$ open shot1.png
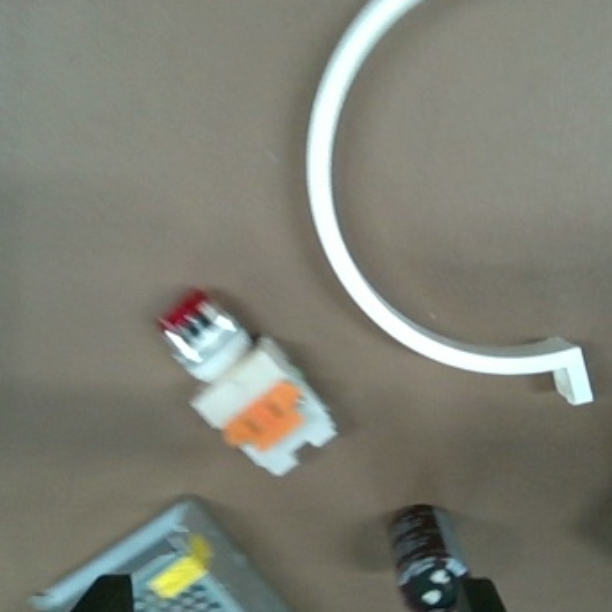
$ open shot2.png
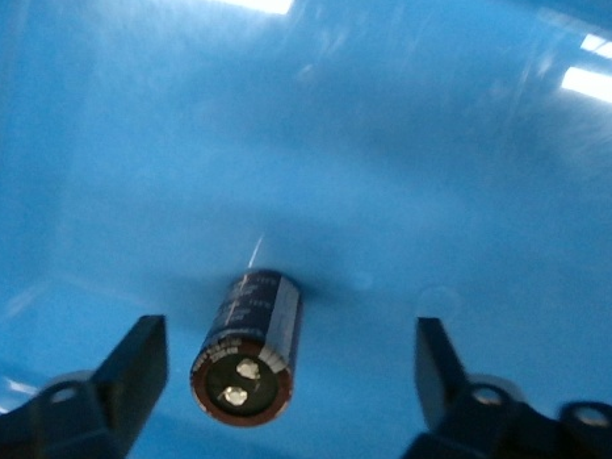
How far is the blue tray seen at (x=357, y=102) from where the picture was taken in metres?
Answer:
Measured from the camera, the blue tray seen at (x=357, y=102) is 0.173m away.
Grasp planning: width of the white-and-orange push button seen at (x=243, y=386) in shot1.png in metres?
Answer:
Side to side, the width of the white-and-orange push button seen at (x=243, y=386) in shot1.png is about 0.041m.
